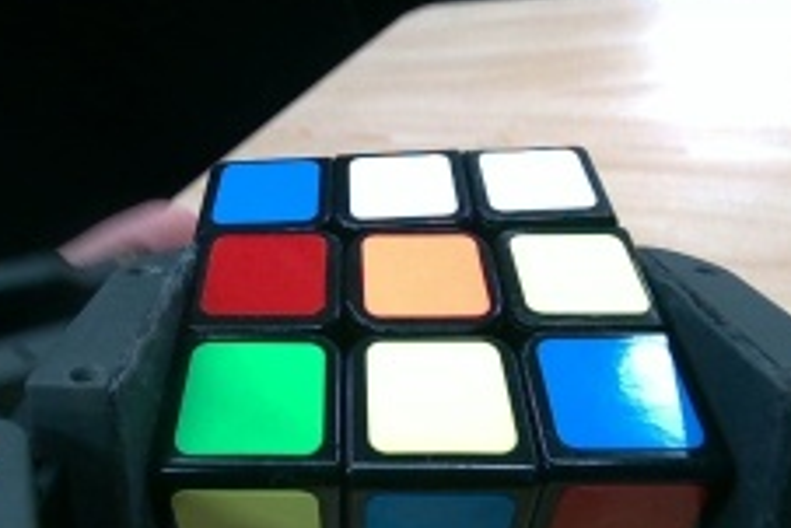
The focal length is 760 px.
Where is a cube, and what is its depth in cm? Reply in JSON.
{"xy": [425, 361], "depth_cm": 8.4}
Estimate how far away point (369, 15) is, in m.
1.37
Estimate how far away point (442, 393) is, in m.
0.08
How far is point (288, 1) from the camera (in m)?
1.25
